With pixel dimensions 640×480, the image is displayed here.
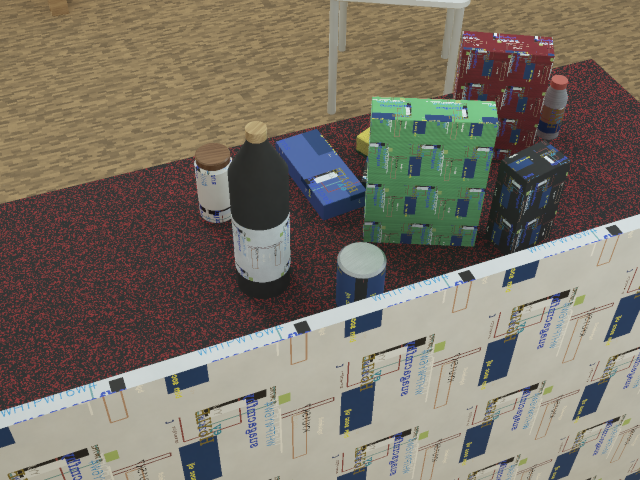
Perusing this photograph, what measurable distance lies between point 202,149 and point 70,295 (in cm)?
31.7

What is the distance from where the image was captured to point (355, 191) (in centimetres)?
150.7

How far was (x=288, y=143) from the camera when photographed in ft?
5.237

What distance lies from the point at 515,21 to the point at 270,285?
7.700 feet

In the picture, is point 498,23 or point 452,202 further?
point 498,23

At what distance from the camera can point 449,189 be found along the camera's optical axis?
1377 millimetres

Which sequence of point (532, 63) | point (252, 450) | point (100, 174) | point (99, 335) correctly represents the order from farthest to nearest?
point (100, 174) > point (532, 63) > point (99, 335) > point (252, 450)

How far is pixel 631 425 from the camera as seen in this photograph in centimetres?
144.6

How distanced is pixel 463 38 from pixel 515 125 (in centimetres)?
19.2

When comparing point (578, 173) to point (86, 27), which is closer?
point (578, 173)

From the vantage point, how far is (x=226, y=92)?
3.013m

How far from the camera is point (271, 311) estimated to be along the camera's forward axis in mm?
1365

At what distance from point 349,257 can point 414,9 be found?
7.645 feet

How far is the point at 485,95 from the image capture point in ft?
5.017

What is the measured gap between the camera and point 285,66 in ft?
10.258

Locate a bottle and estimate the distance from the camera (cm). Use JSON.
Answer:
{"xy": [260, 215], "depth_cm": 125.0}

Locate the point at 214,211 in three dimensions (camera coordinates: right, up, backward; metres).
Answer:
(-0.179, 0.048, -1.473)

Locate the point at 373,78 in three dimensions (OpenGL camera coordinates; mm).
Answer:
(190, 575, -3081)
